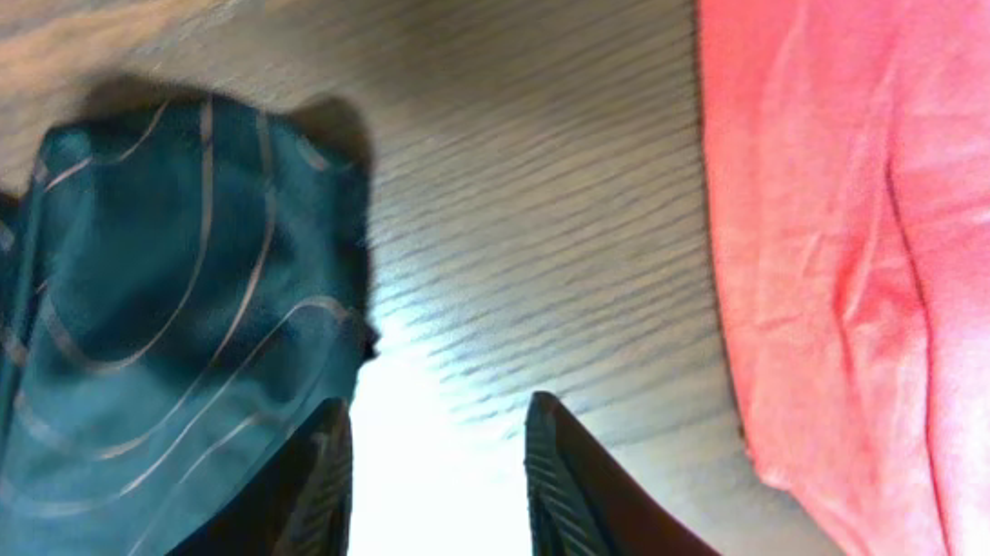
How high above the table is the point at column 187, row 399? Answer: 0.025 meters
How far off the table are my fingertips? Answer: 0.089 meters
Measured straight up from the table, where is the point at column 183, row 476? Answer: 0.023 meters
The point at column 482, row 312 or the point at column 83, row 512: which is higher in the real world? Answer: The point at column 83, row 512
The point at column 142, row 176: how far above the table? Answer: 0.020 meters
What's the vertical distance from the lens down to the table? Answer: 0.175 meters
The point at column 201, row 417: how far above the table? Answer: 0.024 meters
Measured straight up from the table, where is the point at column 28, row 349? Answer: 0.031 meters
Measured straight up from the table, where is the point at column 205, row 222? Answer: 0.017 meters
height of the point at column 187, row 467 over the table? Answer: 0.023 meters
